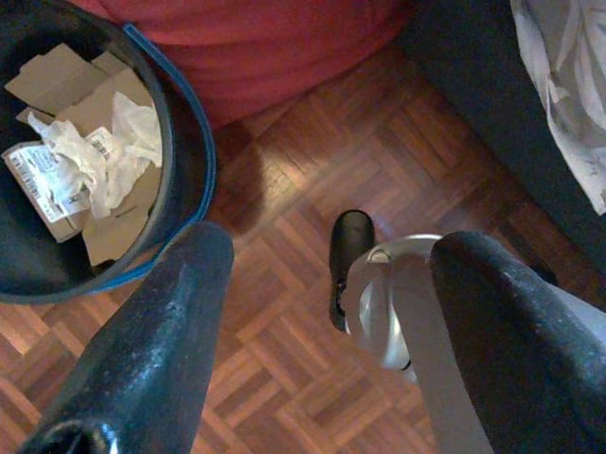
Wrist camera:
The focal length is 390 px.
In terms of depth, which comes first from the camera: the surface at (190, 206) or the surface at (173, 150)?
Answer: the surface at (173, 150)
Which object, the surface at (592, 126) or the parquet floor located at (285, 323), has more distance to the camera?
Answer: the parquet floor located at (285, 323)
